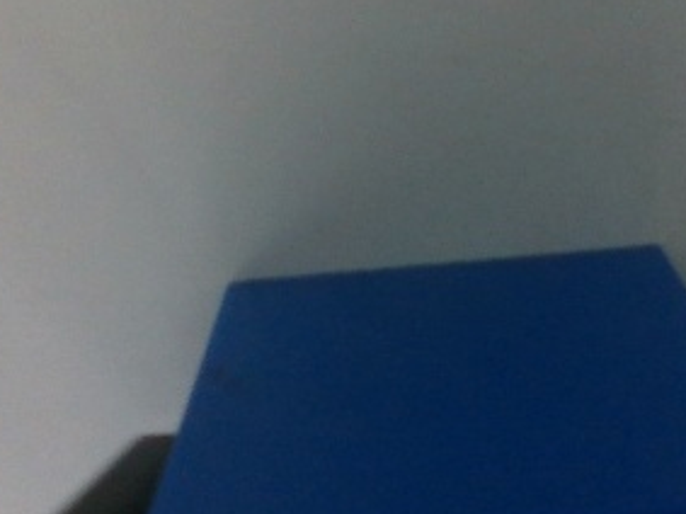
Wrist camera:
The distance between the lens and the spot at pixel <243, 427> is 10 centimetres.
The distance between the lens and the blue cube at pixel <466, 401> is 10 centimetres.
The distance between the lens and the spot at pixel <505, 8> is 12 centimetres.
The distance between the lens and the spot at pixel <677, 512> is 9 centimetres.
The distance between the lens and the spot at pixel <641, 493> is 9 centimetres.
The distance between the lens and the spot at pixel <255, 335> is 12 centimetres.
